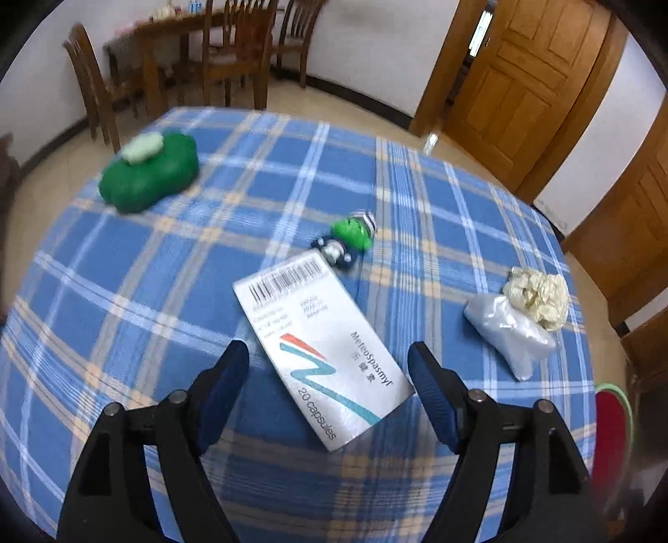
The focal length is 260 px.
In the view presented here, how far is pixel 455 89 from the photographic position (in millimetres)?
1493

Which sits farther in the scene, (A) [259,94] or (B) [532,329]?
(A) [259,94]

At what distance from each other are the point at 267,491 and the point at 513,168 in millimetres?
2038

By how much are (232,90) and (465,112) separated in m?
1.832

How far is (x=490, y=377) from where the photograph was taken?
13.4 cm

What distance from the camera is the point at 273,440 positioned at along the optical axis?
0.100 meters

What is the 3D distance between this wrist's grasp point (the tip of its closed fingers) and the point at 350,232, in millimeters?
67

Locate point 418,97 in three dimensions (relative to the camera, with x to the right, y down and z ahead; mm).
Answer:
(582, -1192, 1347)

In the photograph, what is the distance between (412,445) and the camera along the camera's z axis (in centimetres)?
10.8

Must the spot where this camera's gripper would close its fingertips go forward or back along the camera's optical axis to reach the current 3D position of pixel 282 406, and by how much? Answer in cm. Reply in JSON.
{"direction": "back", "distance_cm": 2.0}

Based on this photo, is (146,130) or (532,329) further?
(146,130)

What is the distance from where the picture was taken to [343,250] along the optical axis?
15.4 cm

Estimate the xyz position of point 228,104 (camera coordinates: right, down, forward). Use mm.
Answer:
(-697, -1163, 1359)

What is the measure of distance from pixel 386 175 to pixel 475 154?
1.894m

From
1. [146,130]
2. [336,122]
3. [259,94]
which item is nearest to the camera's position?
[146,130]

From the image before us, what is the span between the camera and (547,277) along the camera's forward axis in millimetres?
142

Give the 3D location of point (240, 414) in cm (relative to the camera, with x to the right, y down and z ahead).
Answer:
(-4.3, 6.6, 10.4)

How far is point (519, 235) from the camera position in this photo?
0.227 m

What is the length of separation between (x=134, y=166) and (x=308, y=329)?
0.181m

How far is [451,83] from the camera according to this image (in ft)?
4.098

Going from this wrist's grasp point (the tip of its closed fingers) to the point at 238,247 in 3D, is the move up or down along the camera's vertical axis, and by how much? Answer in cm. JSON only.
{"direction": "up", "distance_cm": 5.3}

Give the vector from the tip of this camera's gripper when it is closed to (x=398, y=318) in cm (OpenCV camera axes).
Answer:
(4.0, -1.0, 1.7)

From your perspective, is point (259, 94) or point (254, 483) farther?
point (259, 94)

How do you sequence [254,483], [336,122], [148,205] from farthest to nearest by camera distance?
[336,122] > [148,205] > [254,483]

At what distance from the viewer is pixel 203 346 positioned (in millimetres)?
117

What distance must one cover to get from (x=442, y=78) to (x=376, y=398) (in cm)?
178.8

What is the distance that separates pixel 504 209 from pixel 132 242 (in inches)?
14.37
